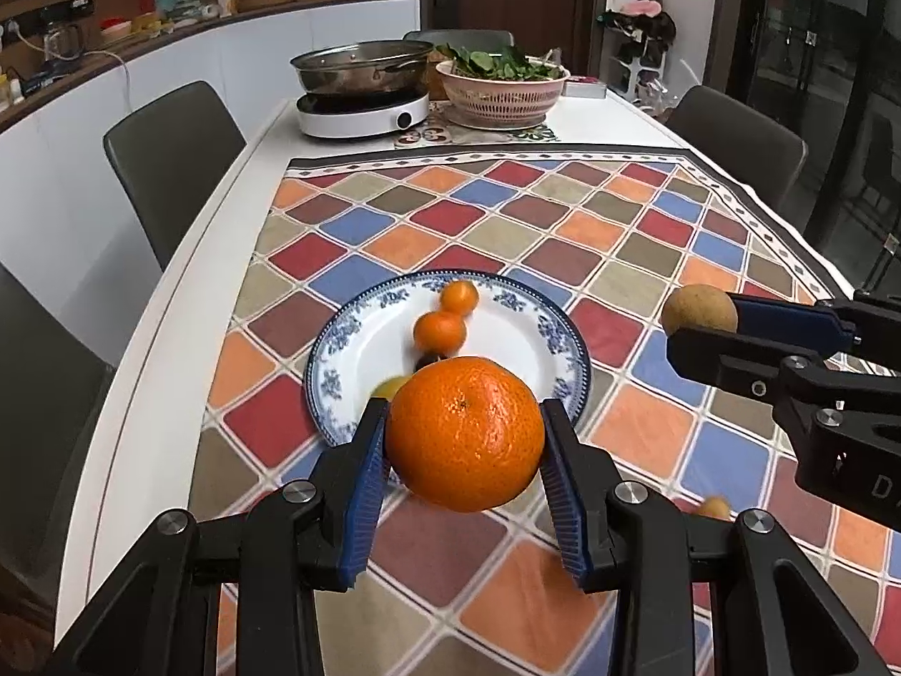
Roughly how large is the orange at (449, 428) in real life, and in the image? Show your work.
Actual span ≈ 3.6 cm
Edges: (389, 413), (540, 452)
Span in pixels = √((540 - 389)² + (452 - 413)²) = 156 px
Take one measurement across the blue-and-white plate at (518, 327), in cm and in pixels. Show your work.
Actual span ≈ 22.0 cm
Edges: (307, 364), (582, 339)
Span in pixels = √((582 - 307)² + (364 - 339)²) = 276 px
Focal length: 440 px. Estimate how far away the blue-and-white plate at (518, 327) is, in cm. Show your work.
Depth = focal length × actual span / span in pixels = 440 × 22.0 / 276 = 35.1 cm
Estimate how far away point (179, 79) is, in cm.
113.7
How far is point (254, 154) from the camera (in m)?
0.70
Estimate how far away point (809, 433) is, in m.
0.08
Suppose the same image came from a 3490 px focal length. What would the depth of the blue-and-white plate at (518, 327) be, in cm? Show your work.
Depth = focal length × actual span / span in pixels = 3490 × 22.0 / 276 = 278.2 cm
